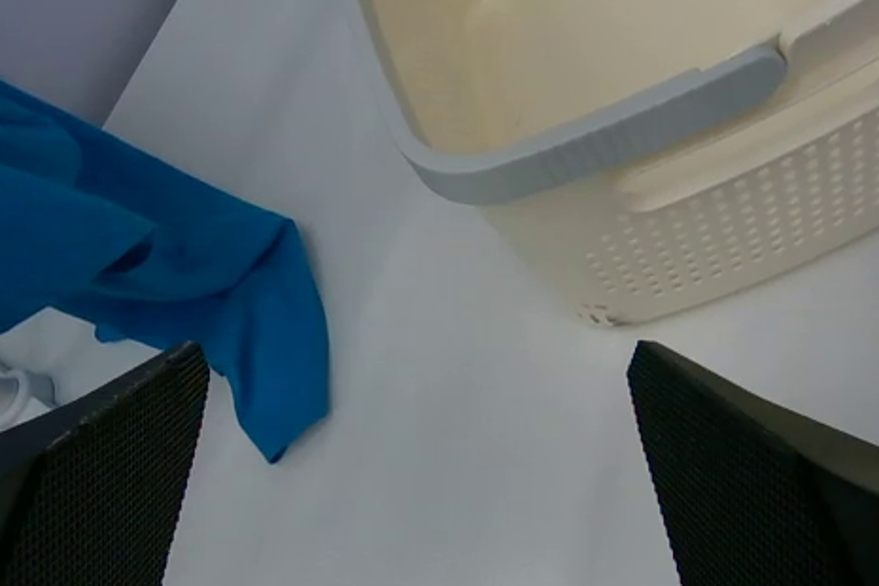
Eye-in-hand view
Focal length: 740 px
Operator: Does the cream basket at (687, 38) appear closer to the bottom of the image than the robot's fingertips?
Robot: No.
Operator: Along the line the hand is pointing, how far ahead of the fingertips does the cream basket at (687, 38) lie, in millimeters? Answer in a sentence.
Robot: Projected onto the approach axis, the distance from the fingertips to the cream basket comes to 360 millimetres.
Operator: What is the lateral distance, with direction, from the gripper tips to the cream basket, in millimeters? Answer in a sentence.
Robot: The sideways correction needed to align the end effector with the cream basket is 183 millimetres right.
